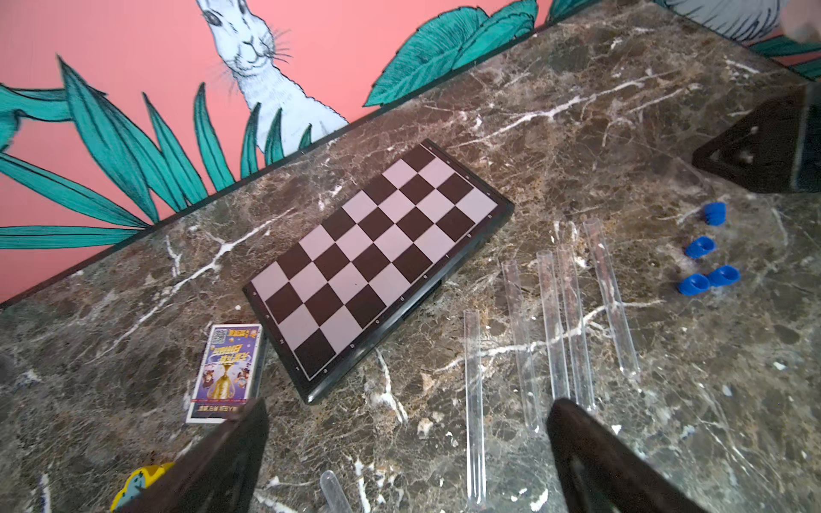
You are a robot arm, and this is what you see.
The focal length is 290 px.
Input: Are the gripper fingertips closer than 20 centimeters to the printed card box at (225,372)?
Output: No.
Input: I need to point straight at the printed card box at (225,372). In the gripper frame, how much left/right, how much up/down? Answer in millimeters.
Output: Left by 179 millimeters / down by 148 millimeters.
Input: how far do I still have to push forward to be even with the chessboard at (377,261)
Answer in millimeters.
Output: 207 millimeters.
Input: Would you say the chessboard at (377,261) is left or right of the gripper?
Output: Left.
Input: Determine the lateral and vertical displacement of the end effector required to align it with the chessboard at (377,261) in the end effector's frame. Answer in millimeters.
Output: Left by 28 millimeters / down by 63 millimeters.
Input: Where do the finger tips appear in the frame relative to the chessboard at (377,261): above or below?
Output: Below.
